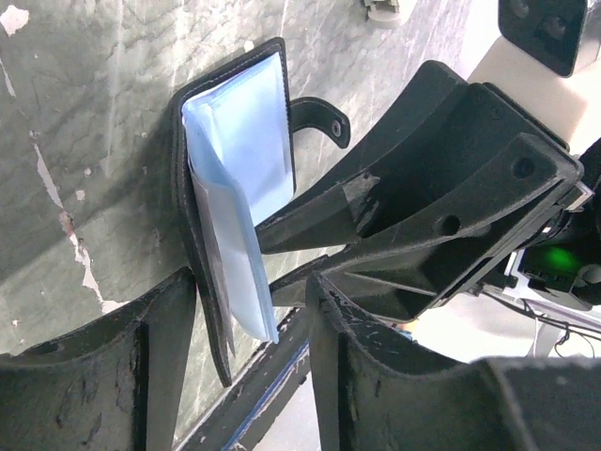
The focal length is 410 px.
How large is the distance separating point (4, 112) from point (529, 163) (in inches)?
7.05

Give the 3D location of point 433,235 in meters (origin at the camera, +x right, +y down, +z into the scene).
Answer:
(0.052, 0.004, 0.163)

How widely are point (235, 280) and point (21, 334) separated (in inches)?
3.27

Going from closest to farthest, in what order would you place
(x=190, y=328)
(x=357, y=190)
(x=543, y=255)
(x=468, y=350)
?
(x=190, y=328) → (x=357, y=190) → (x=543, y=255) → (x=468, y=350)

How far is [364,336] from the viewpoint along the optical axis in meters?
0.087

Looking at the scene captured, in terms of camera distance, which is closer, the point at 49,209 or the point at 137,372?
the point at 137,372

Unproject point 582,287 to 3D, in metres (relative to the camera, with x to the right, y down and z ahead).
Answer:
(0.170, 0.037, 0.258)

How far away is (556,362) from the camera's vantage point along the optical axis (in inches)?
1.40

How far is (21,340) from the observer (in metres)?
0.143

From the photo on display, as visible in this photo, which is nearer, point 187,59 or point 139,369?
point 139,369

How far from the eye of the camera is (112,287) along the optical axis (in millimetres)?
174

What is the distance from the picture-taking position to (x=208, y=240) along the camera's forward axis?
0.153 meters

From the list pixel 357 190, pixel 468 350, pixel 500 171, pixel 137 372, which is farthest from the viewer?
pixel 468 350

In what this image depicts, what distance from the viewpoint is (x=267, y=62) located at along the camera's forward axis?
0.206 meters

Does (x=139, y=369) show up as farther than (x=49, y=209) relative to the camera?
No

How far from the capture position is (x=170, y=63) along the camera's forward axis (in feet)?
0.538

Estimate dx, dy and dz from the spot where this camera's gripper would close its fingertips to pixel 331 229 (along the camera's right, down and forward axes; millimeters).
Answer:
(33, -16, 55)

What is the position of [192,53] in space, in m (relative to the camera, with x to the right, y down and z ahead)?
(-0.047, -0.075, 0.173)

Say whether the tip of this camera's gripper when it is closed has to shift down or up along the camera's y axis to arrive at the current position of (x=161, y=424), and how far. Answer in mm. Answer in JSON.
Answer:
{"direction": "down", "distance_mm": 32}

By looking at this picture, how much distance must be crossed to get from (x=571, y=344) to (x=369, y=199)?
84.3 centimetres

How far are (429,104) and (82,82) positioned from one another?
13.8 centimetres

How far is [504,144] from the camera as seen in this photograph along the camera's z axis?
0.169 metres

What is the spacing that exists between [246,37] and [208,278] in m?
0.122

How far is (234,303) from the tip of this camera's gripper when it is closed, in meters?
0.022

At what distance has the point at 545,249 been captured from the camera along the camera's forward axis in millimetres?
262

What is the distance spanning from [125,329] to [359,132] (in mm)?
310

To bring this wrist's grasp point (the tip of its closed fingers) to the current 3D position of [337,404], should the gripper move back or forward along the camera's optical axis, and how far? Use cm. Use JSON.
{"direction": "back", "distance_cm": 6.3}
